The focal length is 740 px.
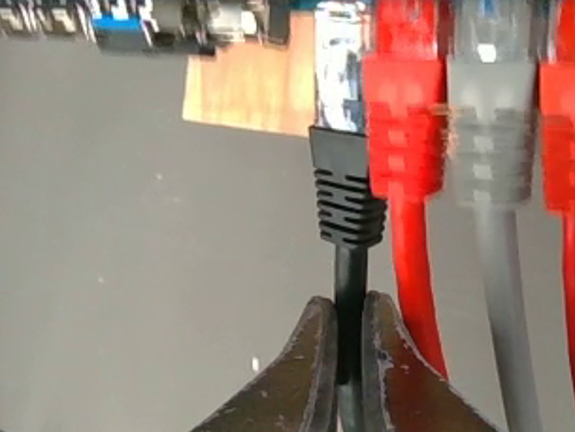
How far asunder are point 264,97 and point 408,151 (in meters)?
0.348

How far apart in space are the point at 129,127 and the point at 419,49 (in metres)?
0.439

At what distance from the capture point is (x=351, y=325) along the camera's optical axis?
120mm

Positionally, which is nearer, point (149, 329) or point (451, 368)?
point (451, 368)

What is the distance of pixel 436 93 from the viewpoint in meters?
0.113

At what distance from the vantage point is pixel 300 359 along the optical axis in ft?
0.343

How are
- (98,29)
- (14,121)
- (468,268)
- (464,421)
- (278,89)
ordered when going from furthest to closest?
1. (14,121)
2. (278,89)
3. (468,268)
4. (98,29)
5. (464,421)

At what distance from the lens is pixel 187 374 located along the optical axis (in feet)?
1.681

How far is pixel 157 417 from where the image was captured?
529mm

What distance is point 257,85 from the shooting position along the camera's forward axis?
46.0 cm

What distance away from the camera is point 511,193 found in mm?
111

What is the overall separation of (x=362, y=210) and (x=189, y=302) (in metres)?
0.387

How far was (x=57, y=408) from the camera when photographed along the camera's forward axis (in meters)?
0.584

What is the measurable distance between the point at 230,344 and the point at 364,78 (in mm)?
392

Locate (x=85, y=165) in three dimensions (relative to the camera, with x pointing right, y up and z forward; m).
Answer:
(-0.145, 0.037, 0.554)

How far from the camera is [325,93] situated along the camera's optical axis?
0.128 meters

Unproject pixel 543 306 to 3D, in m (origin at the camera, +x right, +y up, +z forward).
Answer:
(0.135, -0.048, 0.378)

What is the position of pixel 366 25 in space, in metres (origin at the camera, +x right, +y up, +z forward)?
(0.013, 0.031, 0.121)

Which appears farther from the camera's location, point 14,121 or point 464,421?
point 14,121

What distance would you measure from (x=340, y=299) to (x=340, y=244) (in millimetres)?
10

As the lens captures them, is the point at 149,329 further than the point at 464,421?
Yes

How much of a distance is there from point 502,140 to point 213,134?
392 mm

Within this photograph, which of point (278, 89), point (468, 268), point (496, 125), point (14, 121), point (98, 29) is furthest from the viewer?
point (14, 121)
